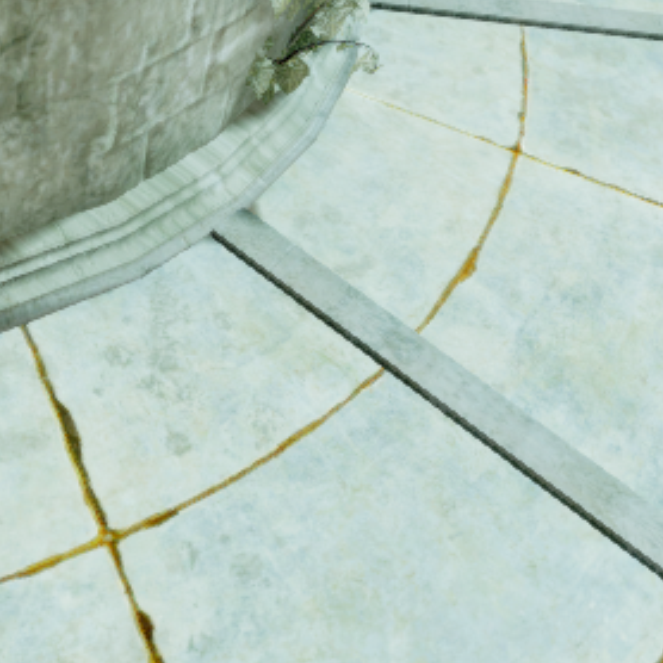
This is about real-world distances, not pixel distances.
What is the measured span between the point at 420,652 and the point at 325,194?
2.10 metres

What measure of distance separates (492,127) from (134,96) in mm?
2310

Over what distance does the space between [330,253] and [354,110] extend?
102 centimetres

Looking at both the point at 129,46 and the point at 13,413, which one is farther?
the point at 13,413

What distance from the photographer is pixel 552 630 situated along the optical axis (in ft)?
10.2

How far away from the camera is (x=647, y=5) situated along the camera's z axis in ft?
18.0

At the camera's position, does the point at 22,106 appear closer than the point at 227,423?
Yes

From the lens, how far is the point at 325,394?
3320mm

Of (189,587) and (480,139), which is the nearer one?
(189,587)

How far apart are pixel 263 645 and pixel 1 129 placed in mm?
2044

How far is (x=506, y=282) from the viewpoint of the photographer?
3918mm

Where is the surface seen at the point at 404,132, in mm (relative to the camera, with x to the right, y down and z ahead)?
(356, -1090, 4278)

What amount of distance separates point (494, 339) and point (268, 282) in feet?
3.45

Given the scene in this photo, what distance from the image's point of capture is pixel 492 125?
449 cm

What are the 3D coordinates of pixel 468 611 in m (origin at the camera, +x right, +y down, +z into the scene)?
(0.46, 1.01, 3.04)

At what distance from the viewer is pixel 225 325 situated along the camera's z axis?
132 inches

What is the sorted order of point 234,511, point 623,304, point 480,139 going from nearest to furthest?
point 234,511 < point 623,304 < point 480,139

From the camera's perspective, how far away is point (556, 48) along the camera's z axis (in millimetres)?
5011

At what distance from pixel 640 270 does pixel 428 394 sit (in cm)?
144

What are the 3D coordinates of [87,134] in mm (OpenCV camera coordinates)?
(-956, -770, 2812)

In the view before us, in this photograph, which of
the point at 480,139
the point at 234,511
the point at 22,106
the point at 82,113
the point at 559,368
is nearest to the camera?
the point at 22,106

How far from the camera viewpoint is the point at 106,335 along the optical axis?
3146 mm

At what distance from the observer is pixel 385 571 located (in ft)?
9.91
